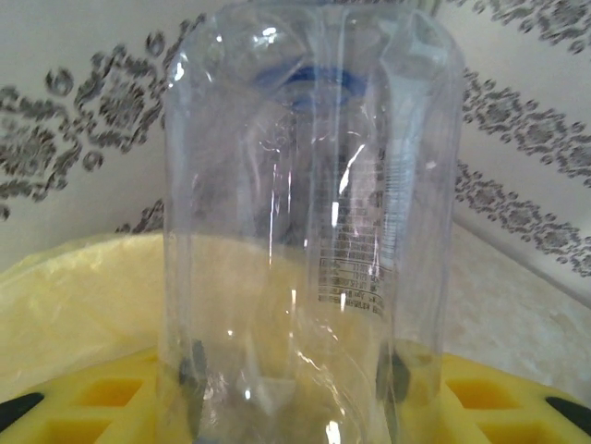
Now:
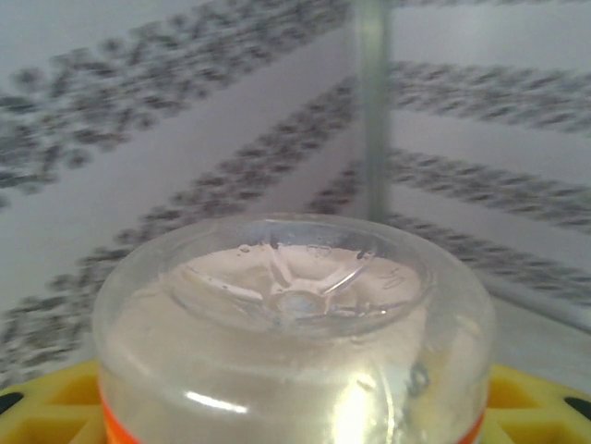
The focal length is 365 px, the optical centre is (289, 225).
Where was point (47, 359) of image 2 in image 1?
[21, 192]
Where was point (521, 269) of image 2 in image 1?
[502, 208]
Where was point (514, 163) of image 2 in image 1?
[552, 96]
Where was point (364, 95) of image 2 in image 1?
out of view
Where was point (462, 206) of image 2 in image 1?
[473, 133]
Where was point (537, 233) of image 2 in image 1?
[537, 175]
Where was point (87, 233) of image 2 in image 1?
[109, 14]
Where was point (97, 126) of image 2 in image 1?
out of view
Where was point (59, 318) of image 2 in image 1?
[47, 137]
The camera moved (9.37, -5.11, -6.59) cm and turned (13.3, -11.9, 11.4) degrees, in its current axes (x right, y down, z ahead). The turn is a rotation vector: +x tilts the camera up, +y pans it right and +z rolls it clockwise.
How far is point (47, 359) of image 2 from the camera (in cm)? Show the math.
Match in image 1: (21, 192)
Lens distortion: small
Without the rotation = (21, 192) rotated by (-13.3, 11.9, -11.4) degrees = (126, 318)
Parallax in x = 126 - 47 = 79 px
Pixels from centre = 126 - 289 = -163 px
Depth = (focal length × move right - pixels from centre × move ahead) / parallax = (365 × 9.37 - (-163) × (-6.59)) / 79 = (3420.05 - 1074.17) / 79 = 2345.88 / 79 = 29.7 cm
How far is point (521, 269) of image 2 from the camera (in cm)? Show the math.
Match in image 1: (502, 208)
Lens distortion: small
Without the rotation = (502, 208) rotated by (-13.3, 11.9, -11.4) degrees = (620, 240)
Parallax in x = 620 - 521 = 99 px
Pixels from centre = 620 - 289 = 331 px
Depth = (focal length × move right - pixels from centre × move ahead) / parallax = (365 × 9.37 - 331 × (-6.59)) / 99 = (3420.05 - (-2181.29)) / 99 = 5601.34 / 99 = 56.6 cm
